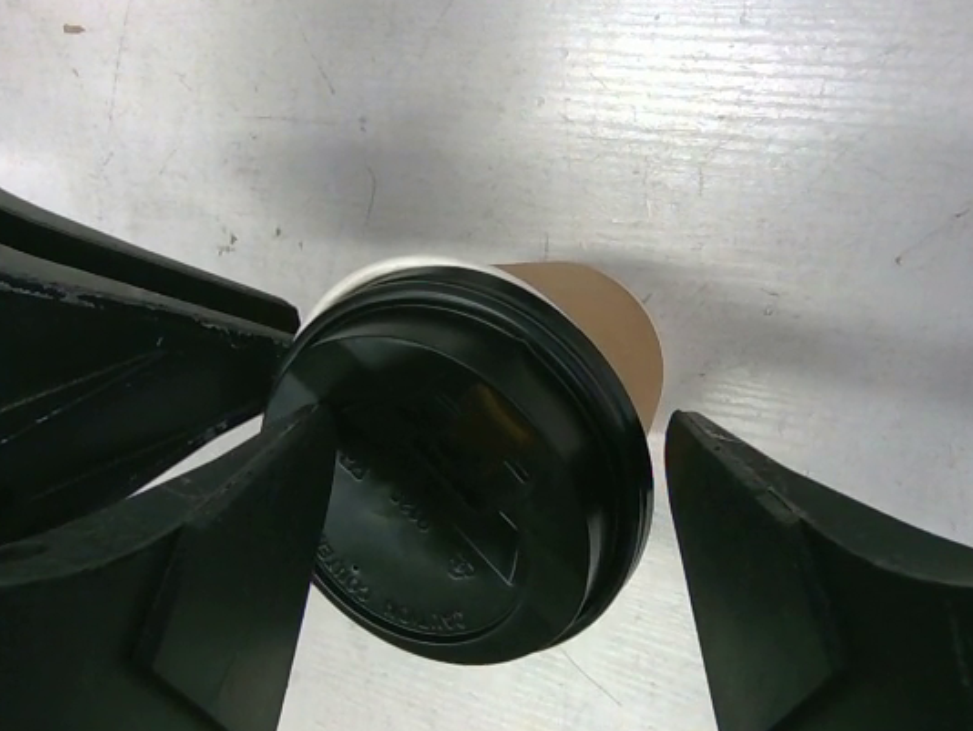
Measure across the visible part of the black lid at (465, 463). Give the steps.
Real size: about 8.0 cm
Edge pixels: (408, 271), (523, 653)
Size in the image = sqrt((523 - 408)^2 + (653 - 271)^2) = 399 px
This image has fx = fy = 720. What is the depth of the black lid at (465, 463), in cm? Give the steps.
Depth = focal length * real size / size in the image = 720 * 8.0 / 399 = 14.4 cm
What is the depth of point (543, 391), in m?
0.130
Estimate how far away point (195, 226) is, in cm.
29.2
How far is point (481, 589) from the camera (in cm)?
14.3
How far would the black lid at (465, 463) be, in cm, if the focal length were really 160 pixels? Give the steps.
Depth = focal length * real size / size in the image = 160 * 8.0 / 399 = 3.2 cm
